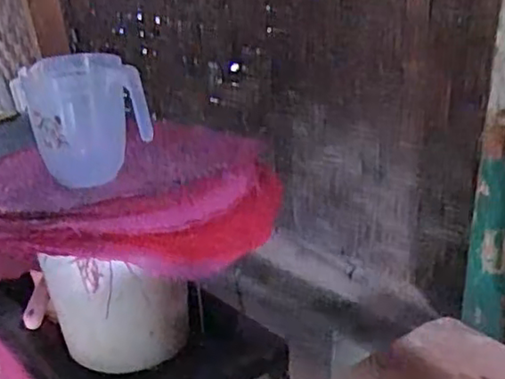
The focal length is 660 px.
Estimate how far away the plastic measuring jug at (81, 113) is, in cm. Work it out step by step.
Edge pixels: (47, 57), (109, 182)
Physical span: about 17.9 cm
Span in the image = sqrt((109 - 47)^2 + (182 - 57)^2) = 140 px
Distance from the camera = focal length * physical span / span in the image = 660 * 17.9 / 140 = 84.4 cm
